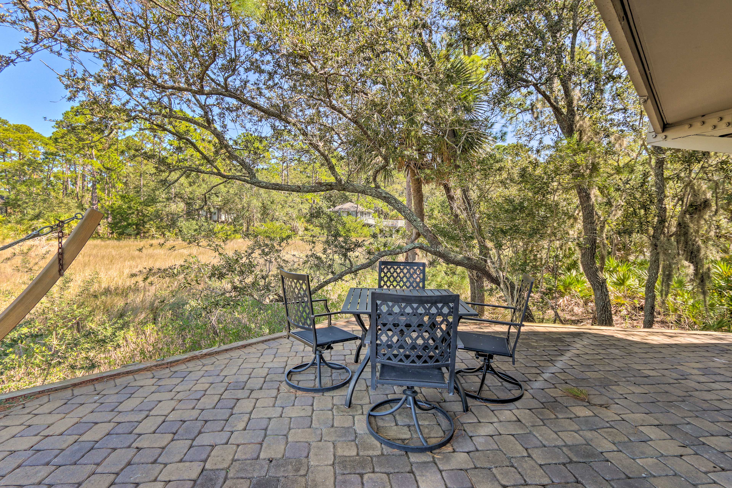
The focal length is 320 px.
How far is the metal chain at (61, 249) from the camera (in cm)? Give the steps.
Endpoints: (61, 221), (60, 276)
Real size ~ 39.5 cm
Size in pixels = sqrt((61 - 60)**2 + (276 - 221)**2) = 55 px
Distance from the camera = focal length * real size / size in pixels = 320 * 39.5 / 55 = 229.8 cm
